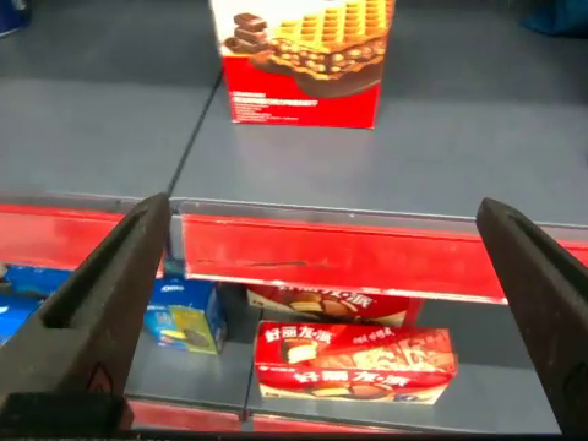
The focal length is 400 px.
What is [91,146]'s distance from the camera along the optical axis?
0.915 ft

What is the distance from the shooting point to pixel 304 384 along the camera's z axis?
0.505m

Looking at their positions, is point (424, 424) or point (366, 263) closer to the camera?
point (366, 263)

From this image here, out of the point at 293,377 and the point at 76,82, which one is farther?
the point at 293,377

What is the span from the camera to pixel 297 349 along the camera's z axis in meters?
0.491

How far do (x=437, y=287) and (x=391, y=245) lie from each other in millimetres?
42

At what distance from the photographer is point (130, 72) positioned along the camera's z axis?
0.329 meters

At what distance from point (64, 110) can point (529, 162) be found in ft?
1.100

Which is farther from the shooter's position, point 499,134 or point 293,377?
point 293,377

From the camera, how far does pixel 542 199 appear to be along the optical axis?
0.789 feet

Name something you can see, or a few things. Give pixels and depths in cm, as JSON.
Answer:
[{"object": "wafer box", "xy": [303, 61], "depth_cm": 26.0}]

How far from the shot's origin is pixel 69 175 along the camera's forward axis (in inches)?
10.43

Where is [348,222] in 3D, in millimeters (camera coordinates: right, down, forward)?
(33, 1, 239)

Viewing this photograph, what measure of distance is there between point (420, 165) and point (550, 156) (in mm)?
88

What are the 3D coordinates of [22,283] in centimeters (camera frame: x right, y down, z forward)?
(-39.2, 9.1, 57.9)

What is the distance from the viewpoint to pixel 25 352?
7.0 centimetres

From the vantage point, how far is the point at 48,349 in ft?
0.230

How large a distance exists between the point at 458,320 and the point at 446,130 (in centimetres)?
43.1
